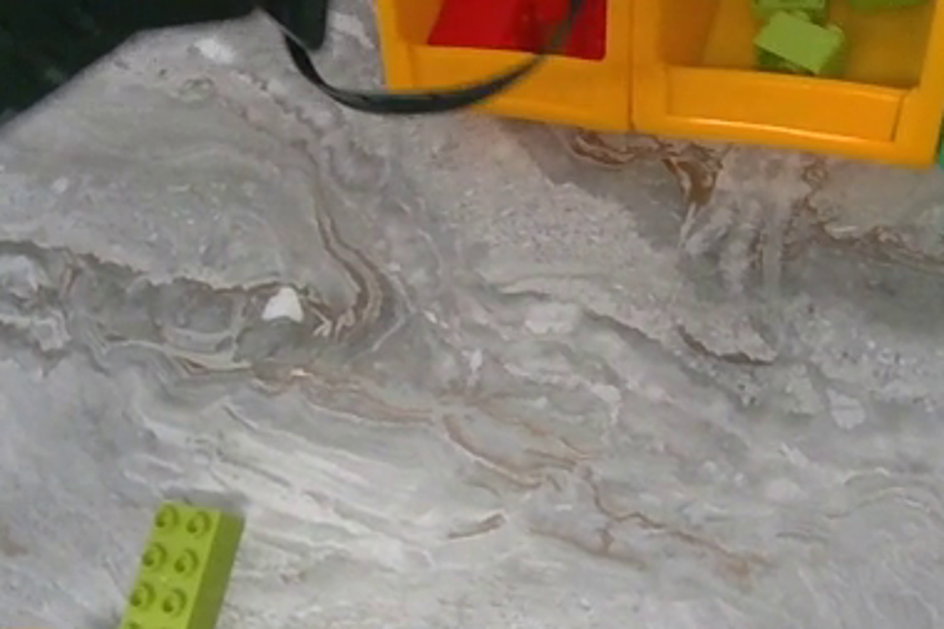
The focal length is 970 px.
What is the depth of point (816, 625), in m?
0.33
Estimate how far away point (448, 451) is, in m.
0.40
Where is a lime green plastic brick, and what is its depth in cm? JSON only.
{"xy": [175, 600], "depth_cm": 38.9}
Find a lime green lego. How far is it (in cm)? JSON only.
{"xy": [793, 43], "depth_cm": 39.1}
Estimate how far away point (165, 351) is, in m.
0.47
